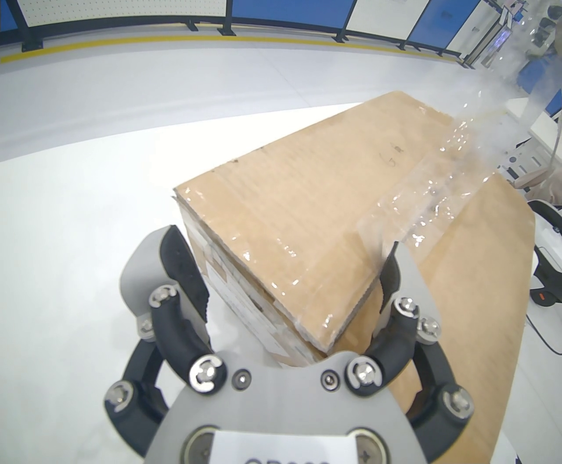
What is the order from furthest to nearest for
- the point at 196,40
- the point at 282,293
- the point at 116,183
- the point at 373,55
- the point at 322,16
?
the point at 373,55
the point at 322,16
the point at 196,40
the point at 116,183
the point at 282,293

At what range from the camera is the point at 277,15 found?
1.98 metres

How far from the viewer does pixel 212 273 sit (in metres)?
0.19

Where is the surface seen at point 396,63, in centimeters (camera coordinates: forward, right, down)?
(274.0, 151.5, -233.2)

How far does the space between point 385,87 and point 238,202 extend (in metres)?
2.86

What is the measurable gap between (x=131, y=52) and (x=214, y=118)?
88.9cm

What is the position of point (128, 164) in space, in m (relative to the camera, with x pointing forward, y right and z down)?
(0.296, -0.231, -0.100)

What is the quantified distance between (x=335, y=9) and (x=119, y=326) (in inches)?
131.98

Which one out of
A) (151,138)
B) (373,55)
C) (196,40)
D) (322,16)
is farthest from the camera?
(373,55)

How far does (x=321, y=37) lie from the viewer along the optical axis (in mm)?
2397

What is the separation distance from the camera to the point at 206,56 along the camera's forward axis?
1605 mm

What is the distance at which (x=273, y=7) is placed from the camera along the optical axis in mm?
1896

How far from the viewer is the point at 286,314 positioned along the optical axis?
107 millimetres

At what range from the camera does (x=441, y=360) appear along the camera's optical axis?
0.07 m

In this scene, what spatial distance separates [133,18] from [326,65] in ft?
5.67

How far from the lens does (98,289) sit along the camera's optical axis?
0.725 ft

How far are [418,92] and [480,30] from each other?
352.7 cm

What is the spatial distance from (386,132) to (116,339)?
1.097ft

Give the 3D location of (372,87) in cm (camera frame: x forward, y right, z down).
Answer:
(211.9, 88.9, -150.4)

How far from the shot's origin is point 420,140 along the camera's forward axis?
19.4cm

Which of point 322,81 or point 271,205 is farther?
point 322,81

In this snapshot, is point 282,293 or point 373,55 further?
point 373,55

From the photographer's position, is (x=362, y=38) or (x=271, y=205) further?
(x=362, y=38)
